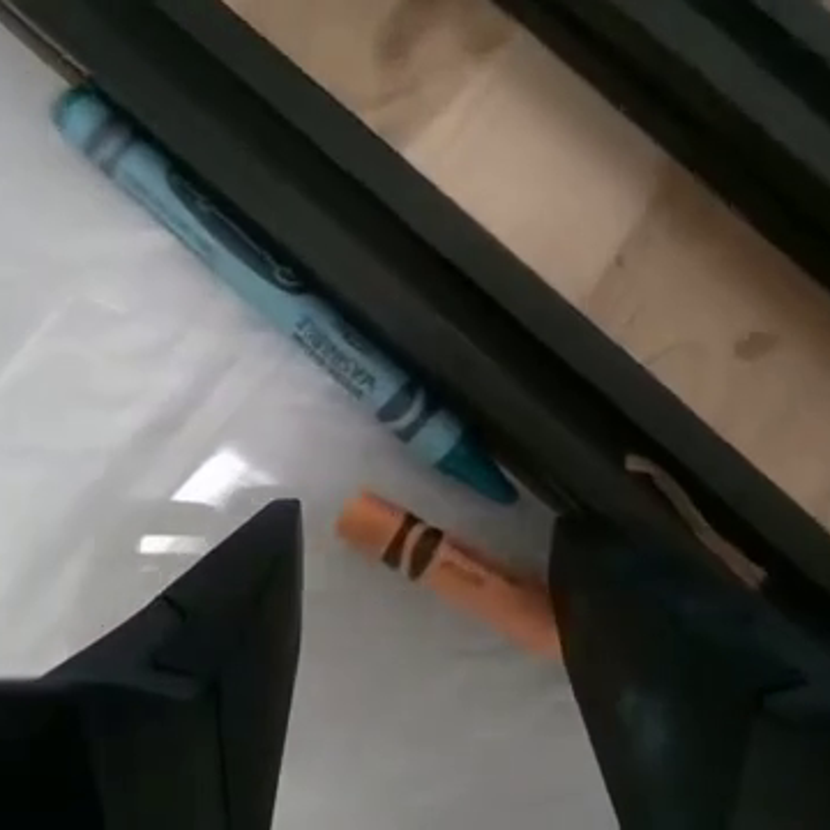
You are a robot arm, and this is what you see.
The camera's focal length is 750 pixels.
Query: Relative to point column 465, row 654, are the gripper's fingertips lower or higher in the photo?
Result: higher
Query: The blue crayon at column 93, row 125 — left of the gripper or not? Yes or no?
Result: yes
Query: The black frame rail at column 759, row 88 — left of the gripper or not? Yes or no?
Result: no
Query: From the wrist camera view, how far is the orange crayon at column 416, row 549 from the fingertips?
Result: 0.8 centimetres
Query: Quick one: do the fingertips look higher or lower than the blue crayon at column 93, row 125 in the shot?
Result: lower
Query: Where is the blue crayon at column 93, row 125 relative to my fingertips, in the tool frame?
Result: left: 5.4 centimetres / up: 5.8 centimetres / forward: 2.9 centimetres
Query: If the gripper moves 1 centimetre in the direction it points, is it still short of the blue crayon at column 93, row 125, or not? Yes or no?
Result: yes
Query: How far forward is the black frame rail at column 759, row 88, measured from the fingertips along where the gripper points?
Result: 2.0 centimetres
